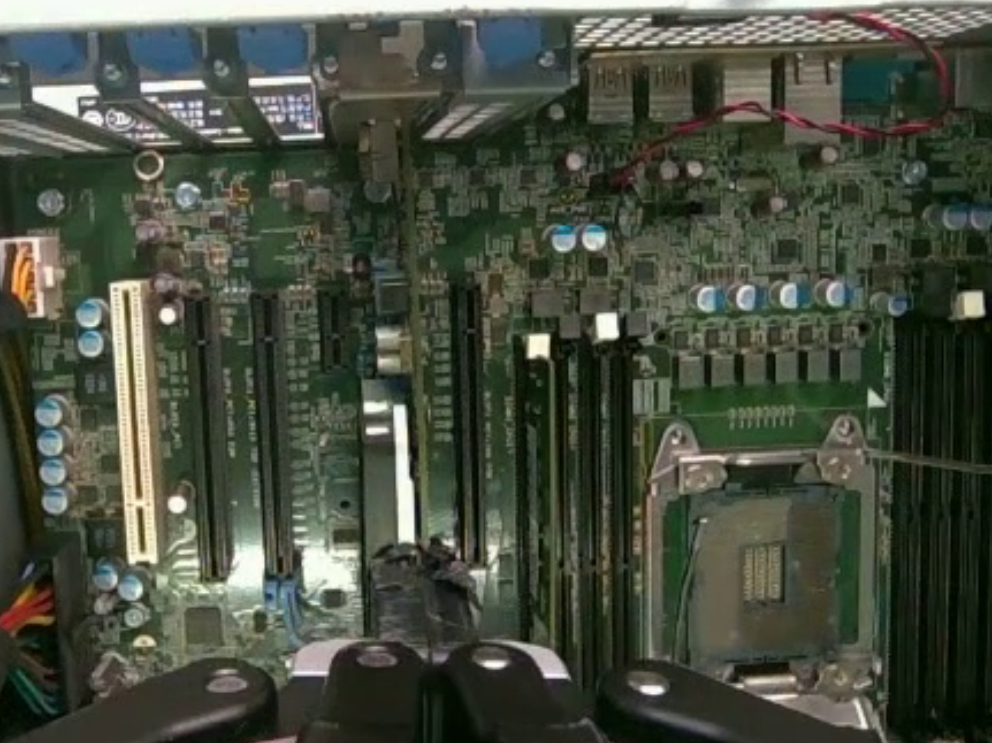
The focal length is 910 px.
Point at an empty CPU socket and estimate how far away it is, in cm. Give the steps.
Location: (765, 564)
Endpoints: (661, 550), (873, 550)
Apparent span = 873 − 661 = 212 px
Real span ≈ 7.1 cm
Distance from the camera = focal length × real span ÷ apparent span = 910 × 7.1 ÷ 212 = 30.5 cm
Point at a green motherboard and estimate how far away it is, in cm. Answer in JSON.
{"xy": [746, 242], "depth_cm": 28.6}
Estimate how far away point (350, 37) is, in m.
0.169
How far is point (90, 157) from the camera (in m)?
0.276
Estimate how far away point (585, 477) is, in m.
0.288
